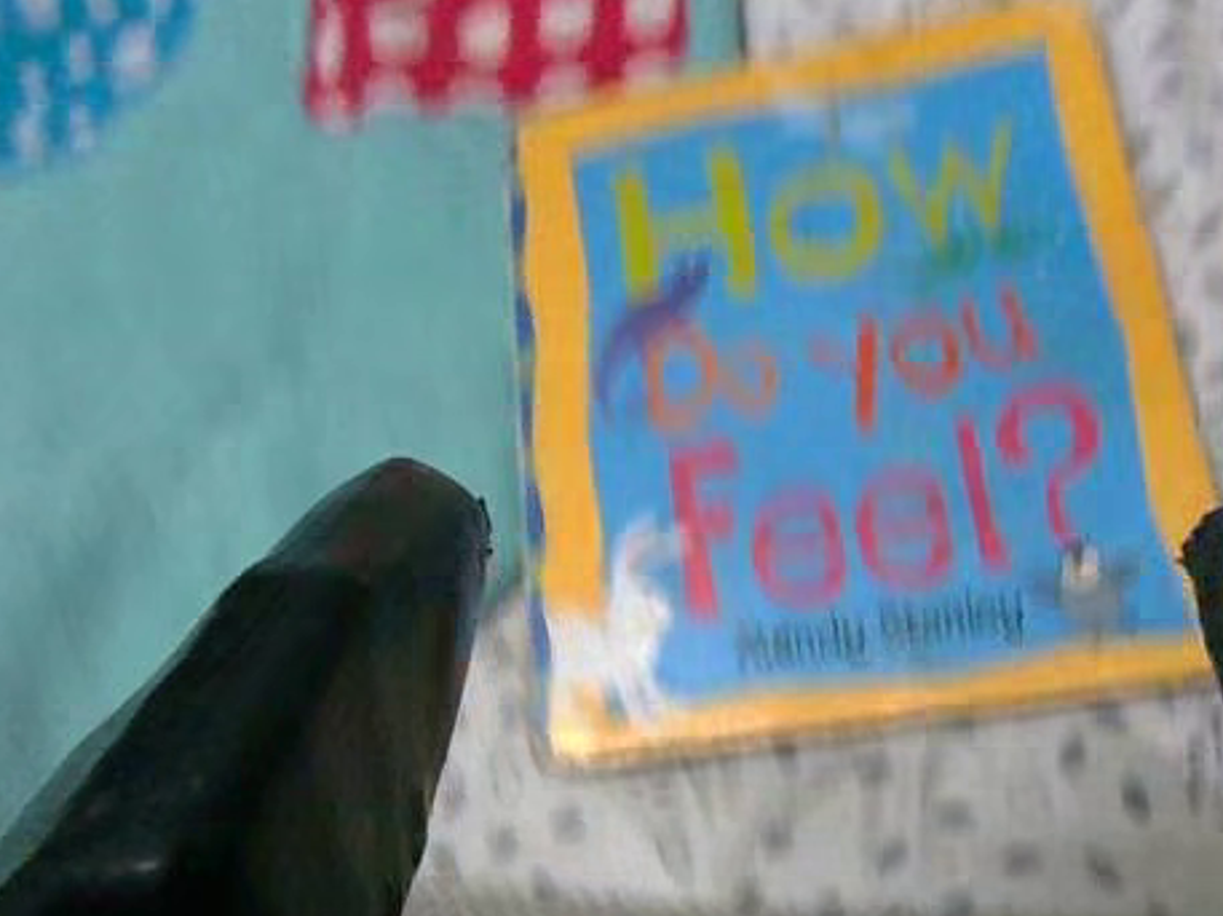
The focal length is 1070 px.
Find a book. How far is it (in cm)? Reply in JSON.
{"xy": [865, 443], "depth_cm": 27.8}
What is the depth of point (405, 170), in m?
0.343
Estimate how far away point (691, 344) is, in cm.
29.8
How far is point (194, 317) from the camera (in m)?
0.344
